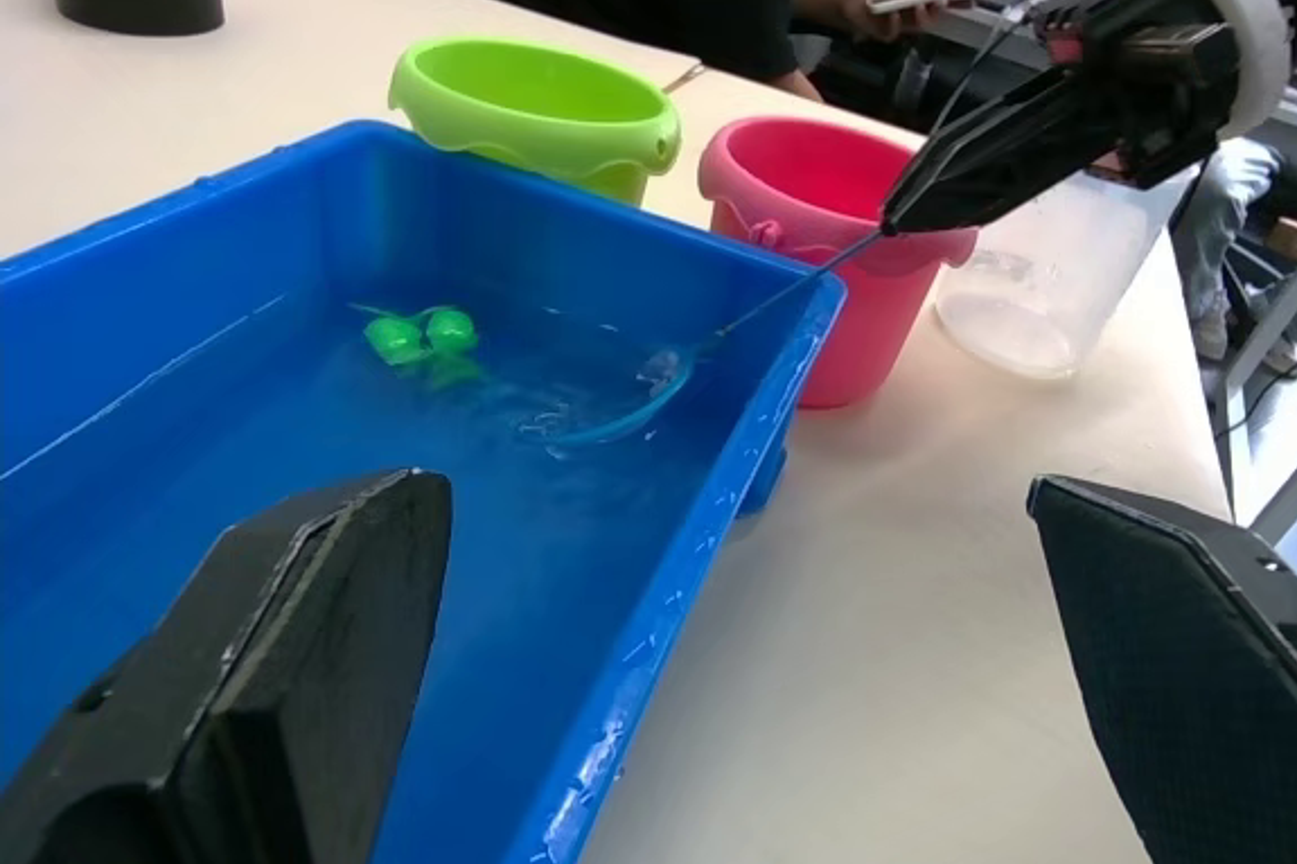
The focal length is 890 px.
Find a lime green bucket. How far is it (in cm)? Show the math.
Pixel: (614, 140)
Opposite edges: (395, 68), (677, 151)
Span in pixels = sqrt((677 - 395)**2 + (151 - 68)**2) = 294 px
Physical span ~ 10.8 cm
Distance from the camera = focal length * physical span / span in pixels = 890 * 10.8 / 294 = 32.7 cm
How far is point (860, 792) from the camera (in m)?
0.24
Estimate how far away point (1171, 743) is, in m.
0.07
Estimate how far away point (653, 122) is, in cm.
34.6
